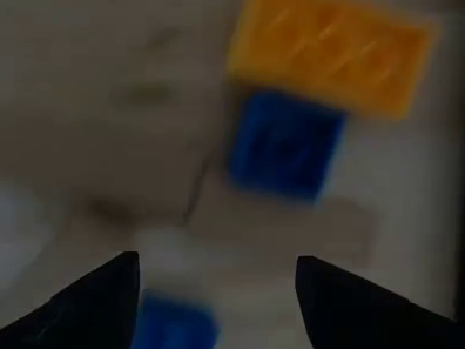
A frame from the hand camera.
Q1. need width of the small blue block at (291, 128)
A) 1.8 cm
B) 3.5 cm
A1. B

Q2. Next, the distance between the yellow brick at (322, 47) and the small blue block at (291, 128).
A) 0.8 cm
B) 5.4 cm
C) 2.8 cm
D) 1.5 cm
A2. C

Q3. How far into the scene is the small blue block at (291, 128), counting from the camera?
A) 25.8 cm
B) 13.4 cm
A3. B

